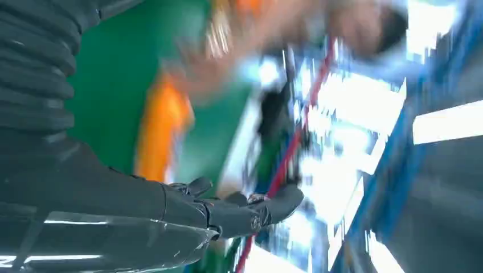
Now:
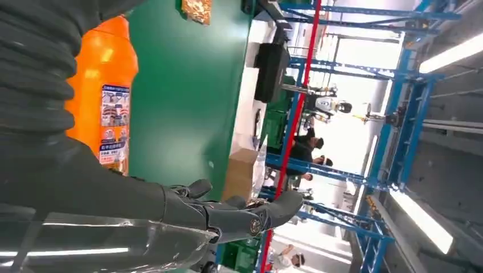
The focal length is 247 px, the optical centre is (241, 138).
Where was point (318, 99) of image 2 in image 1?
[313, 138]
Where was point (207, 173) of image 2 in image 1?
hidden
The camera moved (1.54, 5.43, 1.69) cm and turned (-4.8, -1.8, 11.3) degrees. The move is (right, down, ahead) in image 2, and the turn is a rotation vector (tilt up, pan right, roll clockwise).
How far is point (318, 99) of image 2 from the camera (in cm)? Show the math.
In image 1: (313, 138)
Lens distortion: small
Without the rotation = (313, 138) rotated by (4.8, 1.8, -11.3) degrees = (318, 102)
Disparity in y = 102 - 99 = 3 px, too small to triangulate
Depth ≈ 391.4 cm
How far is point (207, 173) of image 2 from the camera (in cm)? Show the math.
In image 1: hidden, so can't triangulate
Depth ≈ 85.0 cm
